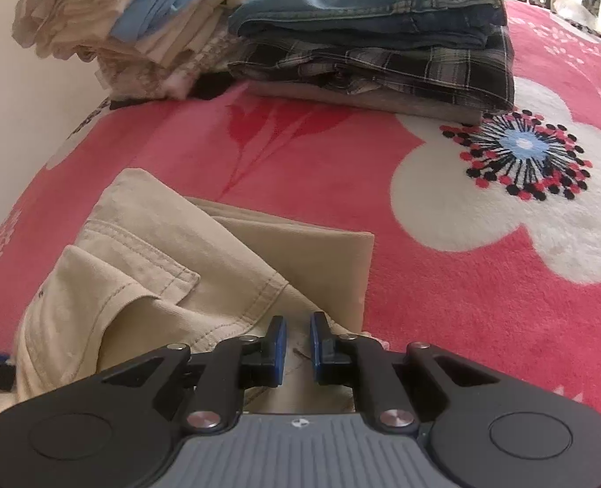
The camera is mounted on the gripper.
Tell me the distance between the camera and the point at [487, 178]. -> around 0.177 metres
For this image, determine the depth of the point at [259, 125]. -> around 0.241 metres
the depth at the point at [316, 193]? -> around 0.193 metres
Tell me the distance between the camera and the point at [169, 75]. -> around 0.308 metres
